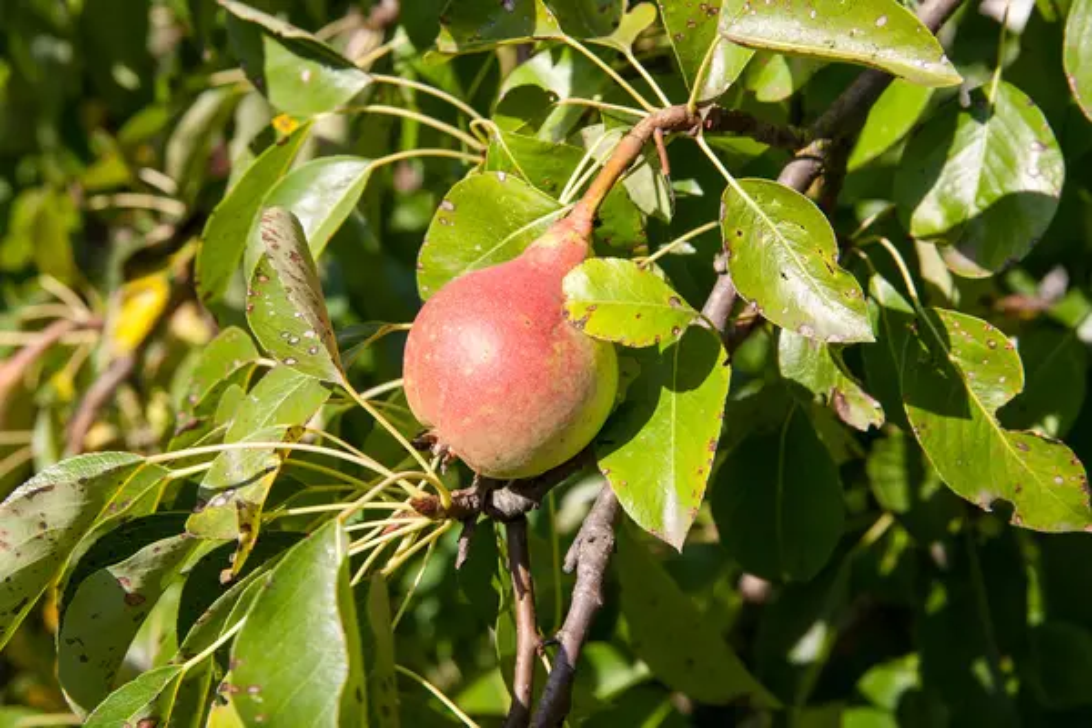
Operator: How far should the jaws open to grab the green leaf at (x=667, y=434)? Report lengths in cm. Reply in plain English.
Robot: To fit around the green leaf at (x=667, y=434), the fingers should spread 3.1 cm.
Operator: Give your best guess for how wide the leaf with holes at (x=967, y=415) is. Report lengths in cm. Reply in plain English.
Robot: A gripper closing on the leaf with holes at (x=967, y=415) needs an opening of about 3.6 cm.
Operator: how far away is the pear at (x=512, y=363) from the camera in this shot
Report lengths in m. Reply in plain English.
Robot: The distance from the camera to the pear at (x=512, y=363) is 0.514 m.
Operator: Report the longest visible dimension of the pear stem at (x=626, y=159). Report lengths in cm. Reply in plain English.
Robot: The object referred to as the pear stem at (x=626, y=159) is roughly 4.5 cm long.
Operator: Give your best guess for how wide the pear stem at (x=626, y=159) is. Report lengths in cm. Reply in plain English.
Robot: The pear stem at (x=626, y=159) is approximately 0.6 cm in width.
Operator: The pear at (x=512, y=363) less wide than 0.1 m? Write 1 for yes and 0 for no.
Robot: 1
